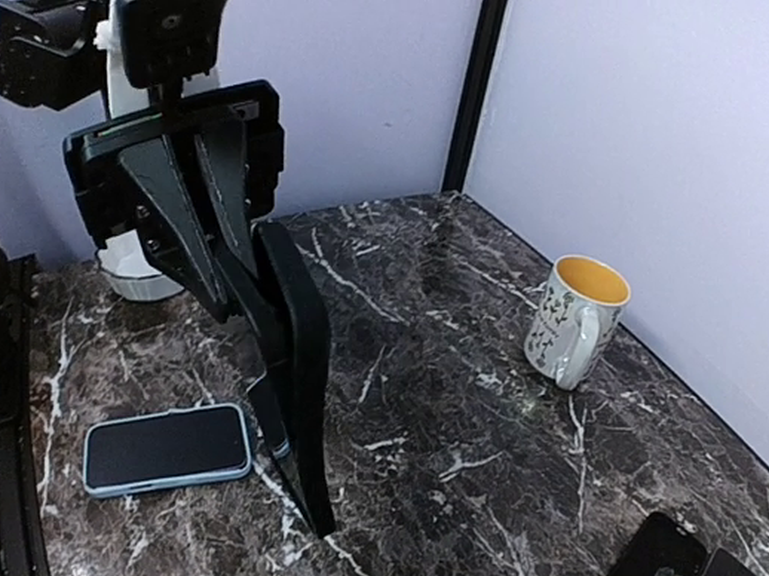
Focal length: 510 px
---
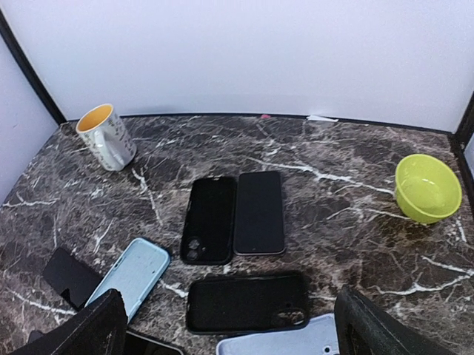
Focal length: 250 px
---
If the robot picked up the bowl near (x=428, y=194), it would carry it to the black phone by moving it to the left in the frame.
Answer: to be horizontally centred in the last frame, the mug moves right.
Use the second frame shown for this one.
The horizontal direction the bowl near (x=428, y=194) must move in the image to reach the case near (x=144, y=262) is left.
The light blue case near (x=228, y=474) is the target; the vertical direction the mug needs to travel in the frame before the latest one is down.
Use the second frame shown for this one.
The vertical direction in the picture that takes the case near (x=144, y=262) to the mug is up.
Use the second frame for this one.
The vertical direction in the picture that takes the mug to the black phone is down.
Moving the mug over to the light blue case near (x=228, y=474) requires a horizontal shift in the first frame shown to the left.
